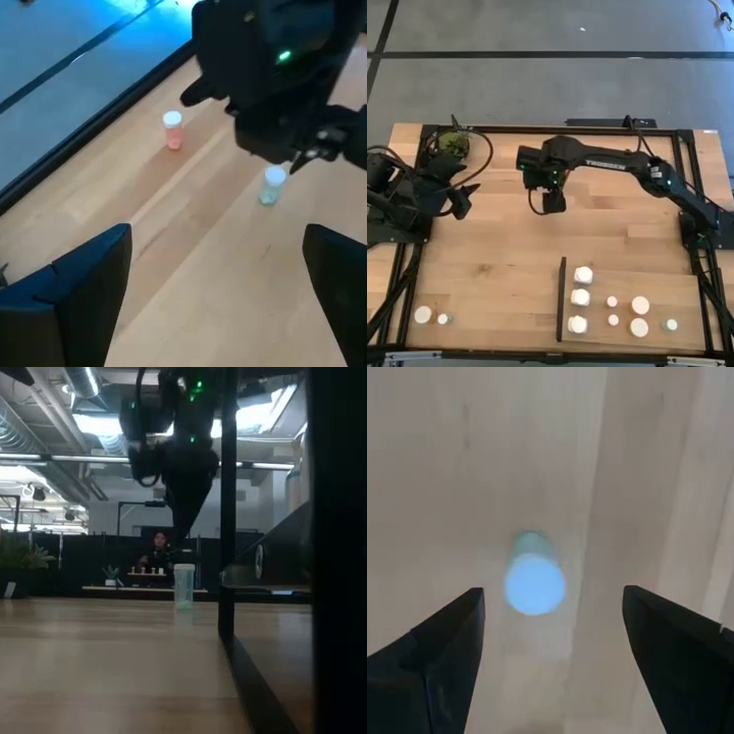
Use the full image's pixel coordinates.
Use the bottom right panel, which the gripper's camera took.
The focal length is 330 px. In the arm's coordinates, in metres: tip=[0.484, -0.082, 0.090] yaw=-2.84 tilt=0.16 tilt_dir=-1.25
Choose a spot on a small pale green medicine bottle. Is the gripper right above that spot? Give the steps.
Small pale green medicine bottle: pixel (533, 583)
Going straight down, the gripper lands at: (548, 578)
Gap right in the image ≈ -0.006 m
Gap up in the image ≈ -0.002 m
Image right, in the arm's axes = (cos(yaw), sin(yaw)) = (cos(-2.84), sin(-2.84)) = (-0.955, -0.297)
Image up, in the arm's axes = (-sin(yaw), cos(yaw)) = (0.297, -0.955)
Move = gap right × image right + gap up × image up = -0.006 × (-0.955, -0.297) + (-0.002) × (0.297, -0.955) = (0.005, 0.004) m
New position = tip + move = (0.484, -0.082) + (0.005, 0.004) = (0.489, -0.078) m
Length of the move = √(0.005² + 0.004²) = 0.006 m
Lined up (within 0.02 m)? 0.006 < 0.02, so yes
